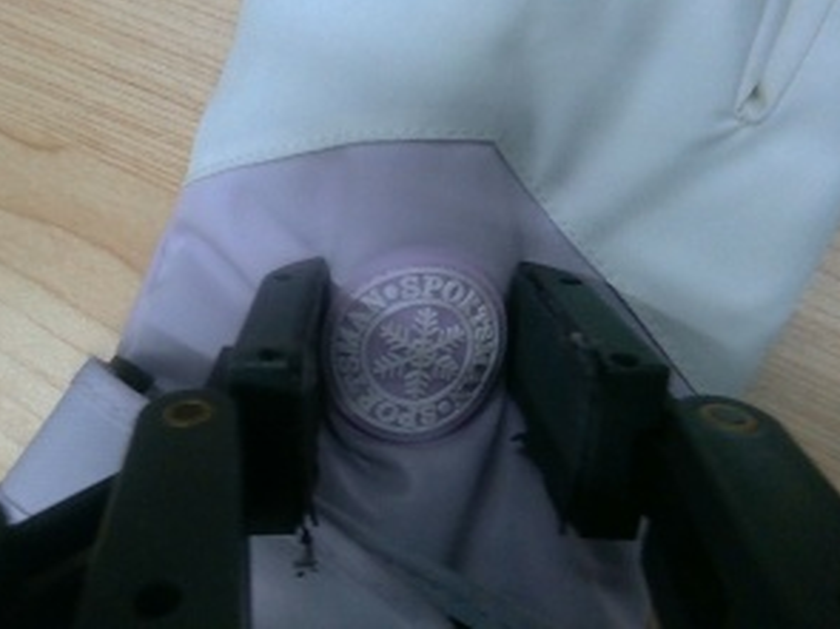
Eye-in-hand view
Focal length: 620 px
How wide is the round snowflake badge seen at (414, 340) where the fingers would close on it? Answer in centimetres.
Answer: 2.6 cm
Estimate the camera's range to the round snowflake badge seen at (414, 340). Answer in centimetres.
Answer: 9.0 cm
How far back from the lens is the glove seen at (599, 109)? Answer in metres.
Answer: 0.102 m
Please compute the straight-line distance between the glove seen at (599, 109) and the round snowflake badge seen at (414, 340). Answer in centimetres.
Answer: 5.1 cm
